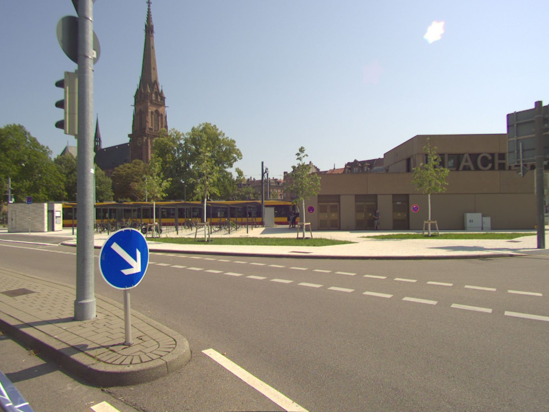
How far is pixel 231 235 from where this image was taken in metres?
27.7

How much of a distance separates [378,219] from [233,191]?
52421 millimetres

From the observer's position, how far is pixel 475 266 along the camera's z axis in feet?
31.4

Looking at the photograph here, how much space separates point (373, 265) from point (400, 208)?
19.8 metres

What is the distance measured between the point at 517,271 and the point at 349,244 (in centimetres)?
866

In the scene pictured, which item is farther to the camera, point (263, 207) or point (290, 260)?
point (263, 207)

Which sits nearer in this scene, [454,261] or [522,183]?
[454,261]

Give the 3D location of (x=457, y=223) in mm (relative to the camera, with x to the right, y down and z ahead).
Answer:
(14612, 1345, 27731)

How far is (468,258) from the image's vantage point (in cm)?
1170

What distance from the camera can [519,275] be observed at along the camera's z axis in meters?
7.92

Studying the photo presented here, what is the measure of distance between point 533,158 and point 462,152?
43.0 feet

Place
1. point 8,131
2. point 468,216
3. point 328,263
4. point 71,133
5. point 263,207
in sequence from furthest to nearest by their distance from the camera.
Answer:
point 8,131
point 263,207
point 468,216
point 328,263
point 71,133

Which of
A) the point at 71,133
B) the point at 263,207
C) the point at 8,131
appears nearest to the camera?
the point at 71,133

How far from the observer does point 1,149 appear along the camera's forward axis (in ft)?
225

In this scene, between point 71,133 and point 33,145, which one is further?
point 33,145

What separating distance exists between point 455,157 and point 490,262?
22.5 metres

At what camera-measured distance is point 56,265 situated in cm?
981

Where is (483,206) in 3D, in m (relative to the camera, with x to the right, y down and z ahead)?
(16.67, 0.01, 27.69)

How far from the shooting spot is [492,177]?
27.8m

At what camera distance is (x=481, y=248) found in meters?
14.0

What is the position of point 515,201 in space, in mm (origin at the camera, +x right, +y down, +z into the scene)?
(19140, -385, 27695)

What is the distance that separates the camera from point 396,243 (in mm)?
17143

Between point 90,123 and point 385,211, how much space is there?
26186mm
